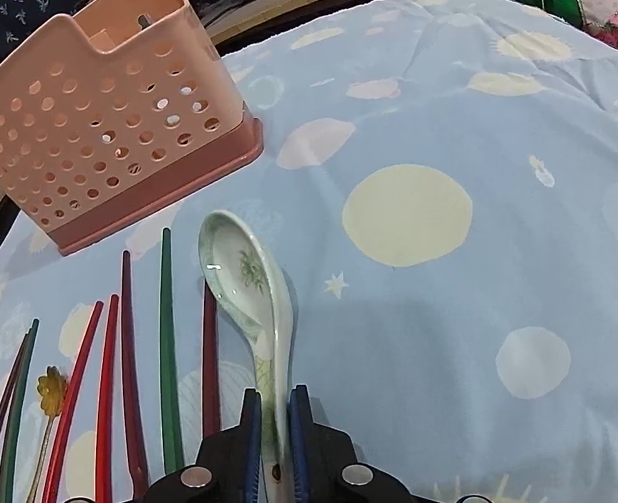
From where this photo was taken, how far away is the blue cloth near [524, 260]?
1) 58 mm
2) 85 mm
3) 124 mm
3)
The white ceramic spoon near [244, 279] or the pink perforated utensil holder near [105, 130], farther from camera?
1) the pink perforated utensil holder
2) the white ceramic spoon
1)
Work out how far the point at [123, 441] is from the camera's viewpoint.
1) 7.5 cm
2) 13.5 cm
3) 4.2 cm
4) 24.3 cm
2)
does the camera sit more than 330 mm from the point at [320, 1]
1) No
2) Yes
2)
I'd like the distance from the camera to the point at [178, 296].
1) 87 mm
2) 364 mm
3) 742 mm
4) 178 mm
4)
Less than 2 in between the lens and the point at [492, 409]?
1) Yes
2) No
2)
